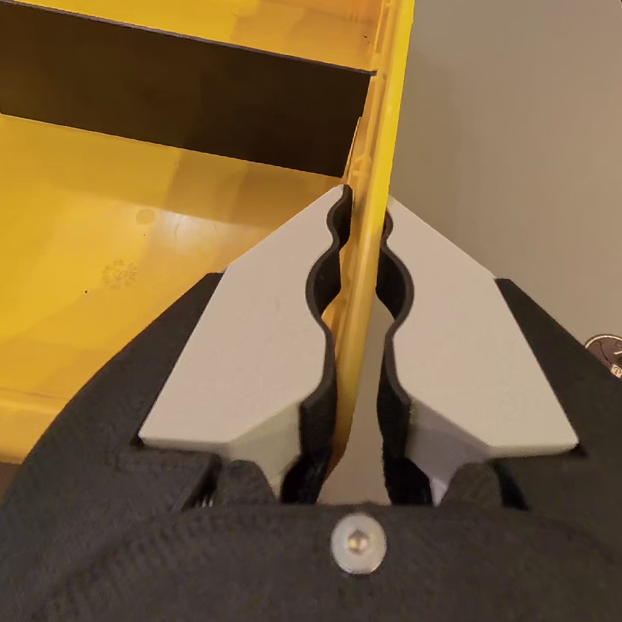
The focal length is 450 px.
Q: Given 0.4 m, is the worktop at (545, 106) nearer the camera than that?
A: yes
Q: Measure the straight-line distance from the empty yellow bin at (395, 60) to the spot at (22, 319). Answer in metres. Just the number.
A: 0.184
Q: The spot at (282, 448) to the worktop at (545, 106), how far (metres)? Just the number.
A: 0.278
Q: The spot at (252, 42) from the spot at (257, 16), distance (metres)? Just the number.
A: 0.023
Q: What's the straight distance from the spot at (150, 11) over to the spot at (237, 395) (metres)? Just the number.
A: 0.293
